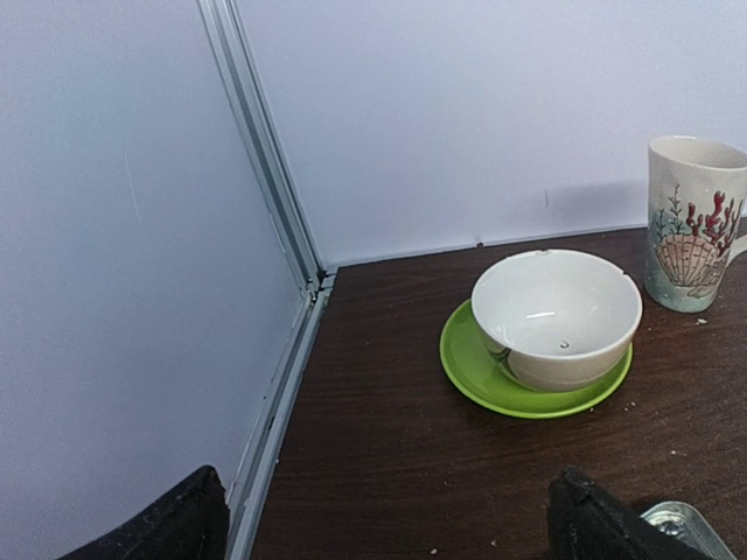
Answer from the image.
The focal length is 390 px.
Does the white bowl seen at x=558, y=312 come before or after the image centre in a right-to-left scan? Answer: Before.
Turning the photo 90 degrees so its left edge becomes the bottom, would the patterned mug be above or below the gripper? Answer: Above.
